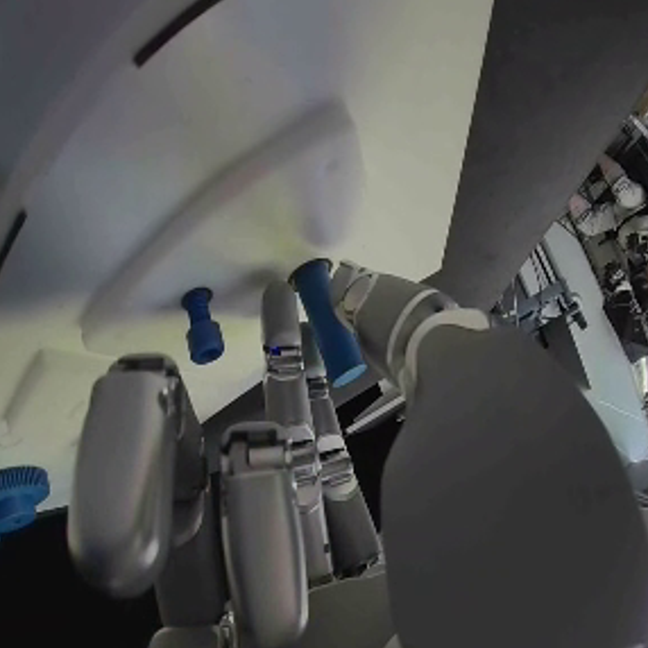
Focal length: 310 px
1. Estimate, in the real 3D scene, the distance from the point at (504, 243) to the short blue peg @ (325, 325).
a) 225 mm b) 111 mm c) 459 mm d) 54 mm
a
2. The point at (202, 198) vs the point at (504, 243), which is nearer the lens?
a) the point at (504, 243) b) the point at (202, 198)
b
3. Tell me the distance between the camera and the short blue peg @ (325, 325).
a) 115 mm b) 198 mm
a
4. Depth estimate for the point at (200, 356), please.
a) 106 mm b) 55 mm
a
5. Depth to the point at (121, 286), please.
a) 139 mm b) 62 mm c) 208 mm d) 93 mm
d
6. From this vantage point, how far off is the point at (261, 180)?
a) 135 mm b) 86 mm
b
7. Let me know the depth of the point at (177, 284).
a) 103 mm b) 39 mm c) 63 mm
a
